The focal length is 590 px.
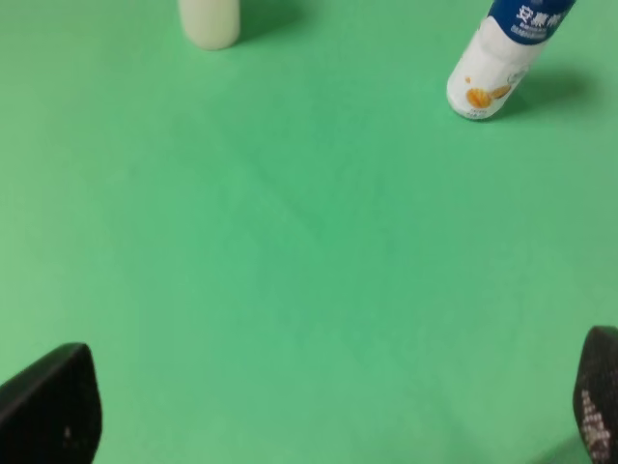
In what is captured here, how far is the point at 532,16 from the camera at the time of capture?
38.6 cm

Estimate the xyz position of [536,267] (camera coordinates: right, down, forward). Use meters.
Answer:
(0.179, 0.030, 0.464)

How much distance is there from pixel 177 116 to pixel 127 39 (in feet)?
0.271

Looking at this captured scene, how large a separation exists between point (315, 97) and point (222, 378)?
0.788 feet

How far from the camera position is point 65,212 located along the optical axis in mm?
435

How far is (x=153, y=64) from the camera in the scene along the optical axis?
1.596 feet

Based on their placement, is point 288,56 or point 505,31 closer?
point 505,31

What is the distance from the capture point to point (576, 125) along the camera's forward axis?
0.516m

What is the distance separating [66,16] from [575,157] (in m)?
0.443

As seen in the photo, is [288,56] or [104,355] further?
[288,56]

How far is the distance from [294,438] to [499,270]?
20.2 centimetres

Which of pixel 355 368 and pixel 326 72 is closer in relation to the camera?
pixel 355 368

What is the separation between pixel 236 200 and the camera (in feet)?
1.488

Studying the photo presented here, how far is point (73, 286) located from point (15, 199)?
0.264 ft

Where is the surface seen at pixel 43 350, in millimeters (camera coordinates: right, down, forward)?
(-178, 82, 399)

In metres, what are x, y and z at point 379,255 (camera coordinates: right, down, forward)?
(0.055, 0.021, 0.452)

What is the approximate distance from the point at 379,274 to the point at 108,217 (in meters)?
0.207

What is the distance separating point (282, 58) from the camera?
0.503m

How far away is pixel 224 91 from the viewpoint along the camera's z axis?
486mm

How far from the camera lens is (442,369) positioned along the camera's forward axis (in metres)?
0.427

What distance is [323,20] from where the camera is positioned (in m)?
0.522
